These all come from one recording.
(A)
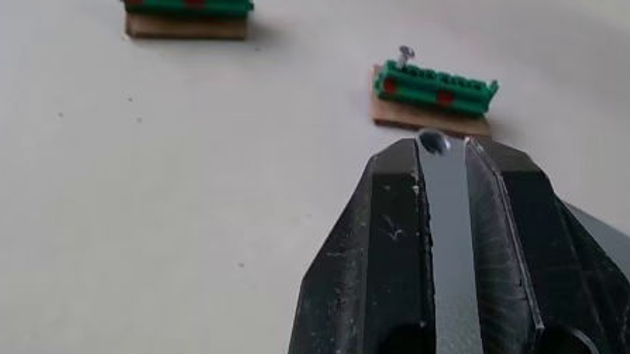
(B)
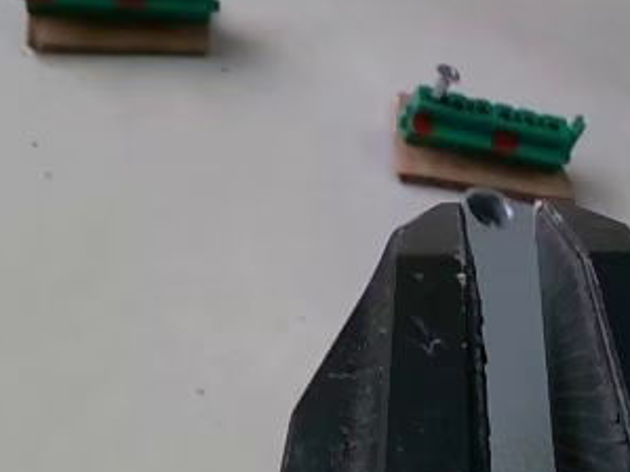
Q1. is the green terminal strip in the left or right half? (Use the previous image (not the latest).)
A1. right

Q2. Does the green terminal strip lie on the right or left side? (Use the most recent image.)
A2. right

